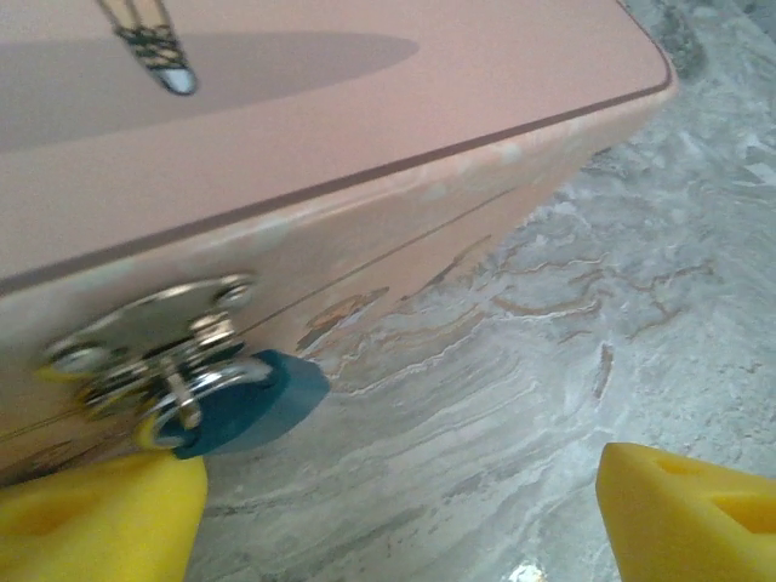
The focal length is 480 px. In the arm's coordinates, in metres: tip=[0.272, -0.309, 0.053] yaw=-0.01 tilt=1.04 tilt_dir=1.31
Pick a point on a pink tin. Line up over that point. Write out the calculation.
Pink tin: pixel (364, 146)
Where the gripper would land: (346, 495)
Gap right in the picture ~ -0.025 m (measured parallel to the ground, though from here the point appears right of the landing spot)
Gap up in the picture ~ 0.028 m
Picture right, in the arm's axes = (cos(yaw), sin(yaw)) = (cos(-0.01), sin(-0.01)) = (1.000, -0.010)
Picture up, in the arm's axes = (-sin(yaw), cos(yaw)) = (0.010, 1.000)
Move = gap right * picture right + gap up * picture up = -0.025 * (1.000, -0.010) + 0.028 * (0.010, 1.000) = (-0.025, 0.028) m
New position = tip + move = (0.272, -0.309) + (-0.025, 0.028) = (0.247, -0.281) m
Length of the move = sqrt((-0.025)**2 + 0.028**2) = 0.038 m
Already lined up (within 0.02 m)? 0.038 >= 0.02, so no
